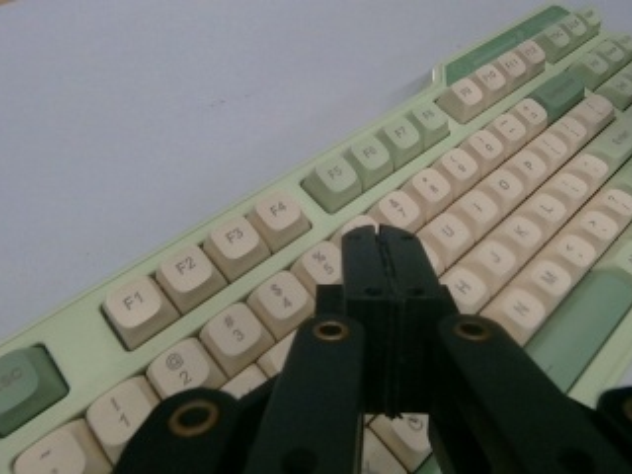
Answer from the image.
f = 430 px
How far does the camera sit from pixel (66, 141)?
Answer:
9.0 inches
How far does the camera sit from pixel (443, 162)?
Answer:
7.0 inches
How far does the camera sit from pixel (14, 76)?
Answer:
10.1 inches
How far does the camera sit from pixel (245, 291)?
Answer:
5.9 inches
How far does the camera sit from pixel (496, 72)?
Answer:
8.4 inches
